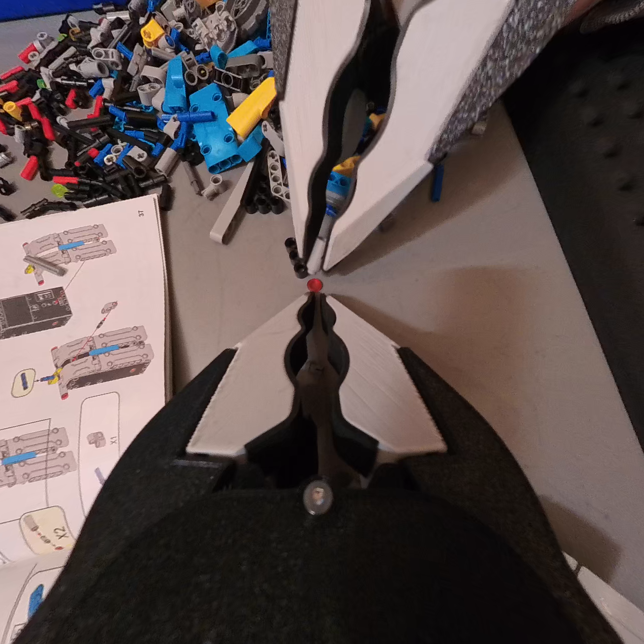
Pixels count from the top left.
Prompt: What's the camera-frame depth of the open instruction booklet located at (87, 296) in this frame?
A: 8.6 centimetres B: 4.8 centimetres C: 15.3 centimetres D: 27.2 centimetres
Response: C

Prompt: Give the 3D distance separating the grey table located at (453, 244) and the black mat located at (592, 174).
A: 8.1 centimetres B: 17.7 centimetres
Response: A

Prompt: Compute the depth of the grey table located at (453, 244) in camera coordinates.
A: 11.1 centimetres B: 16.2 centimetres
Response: B

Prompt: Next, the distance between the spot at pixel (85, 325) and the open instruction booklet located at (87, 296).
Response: 1.8 centimetres

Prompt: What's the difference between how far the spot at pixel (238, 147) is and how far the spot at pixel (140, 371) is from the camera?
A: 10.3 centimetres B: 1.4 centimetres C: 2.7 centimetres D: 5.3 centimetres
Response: C

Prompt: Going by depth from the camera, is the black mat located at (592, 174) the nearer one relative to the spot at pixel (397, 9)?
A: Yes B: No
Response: B

